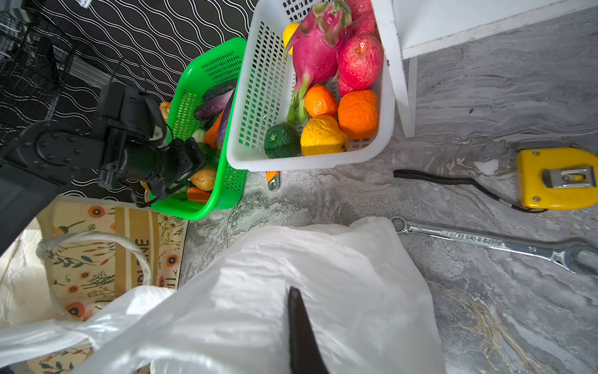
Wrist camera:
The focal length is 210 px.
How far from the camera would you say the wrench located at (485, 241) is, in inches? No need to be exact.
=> 9 inches
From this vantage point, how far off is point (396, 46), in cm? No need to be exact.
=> 17 centimetres
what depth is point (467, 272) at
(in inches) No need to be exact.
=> 9 inches
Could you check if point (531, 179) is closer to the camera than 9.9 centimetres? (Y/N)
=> N
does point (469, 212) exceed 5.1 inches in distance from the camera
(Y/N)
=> Y
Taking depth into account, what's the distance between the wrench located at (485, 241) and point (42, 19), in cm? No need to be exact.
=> 91 centimetres
